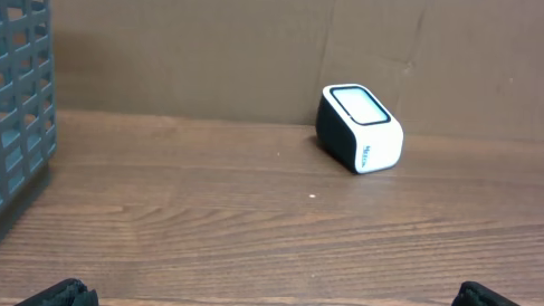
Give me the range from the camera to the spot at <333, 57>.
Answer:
23.7in
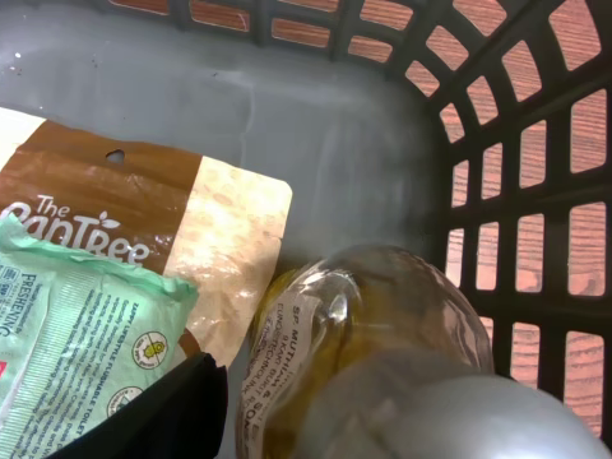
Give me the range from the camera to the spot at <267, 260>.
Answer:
7.5in
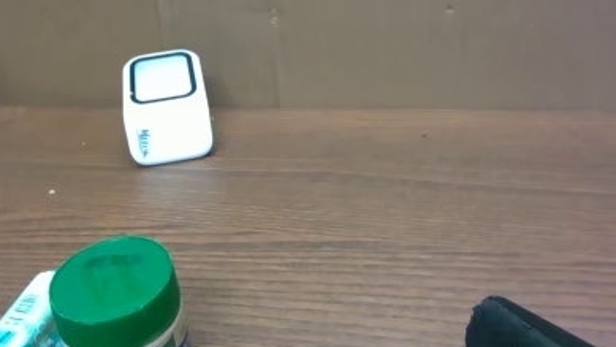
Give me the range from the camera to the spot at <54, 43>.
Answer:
26.3in
